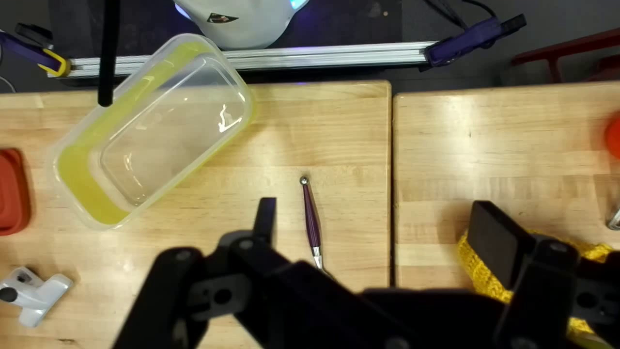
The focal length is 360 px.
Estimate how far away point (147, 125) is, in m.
0.435
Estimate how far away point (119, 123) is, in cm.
43.0
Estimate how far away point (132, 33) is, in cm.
48.2
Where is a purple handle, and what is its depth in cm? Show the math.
Pixel: (308, 204)
Edge pixels: (307, 183), (314, 246)
Size in pixels = √((314 − 307)² + (246 − 183)²) = 63 px
Real size ≈ 7.8 cm
Distance = focal length × real size ÷ size in pixels = 360 × 7.8 ÷ 63 = 44.6 cm
